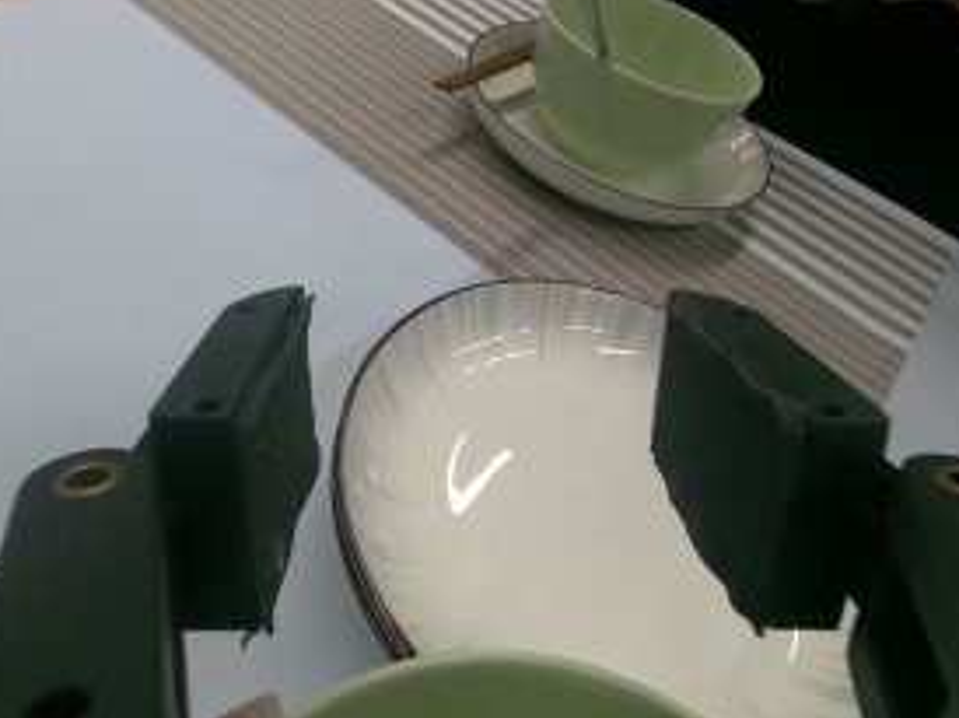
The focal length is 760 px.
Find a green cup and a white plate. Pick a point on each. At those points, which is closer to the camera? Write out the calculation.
Green cup: pixel (635, 110), depth ≈ 36.6 cm
White plate: pixel (701, 187), depth ≈ 41.7 cm
Comparison: 36.6 < 41.7
Answer: green cup
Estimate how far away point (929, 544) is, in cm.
6.4
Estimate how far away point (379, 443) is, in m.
0.23
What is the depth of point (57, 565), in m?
0.06
